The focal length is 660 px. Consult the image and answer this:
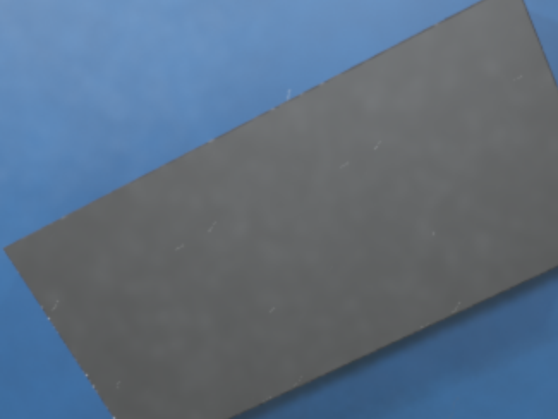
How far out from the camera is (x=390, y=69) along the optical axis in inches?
10.11

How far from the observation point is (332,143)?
10.38 inches

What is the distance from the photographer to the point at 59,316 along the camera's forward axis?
0.946 ft

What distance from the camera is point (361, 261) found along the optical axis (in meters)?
0.27

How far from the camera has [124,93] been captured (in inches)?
12.24

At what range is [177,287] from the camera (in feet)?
0.92

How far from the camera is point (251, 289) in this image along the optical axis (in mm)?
276

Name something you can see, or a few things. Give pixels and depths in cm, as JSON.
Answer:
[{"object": "box", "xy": [321, 229], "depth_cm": 26.9}]

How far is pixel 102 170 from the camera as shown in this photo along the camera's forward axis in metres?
0.32
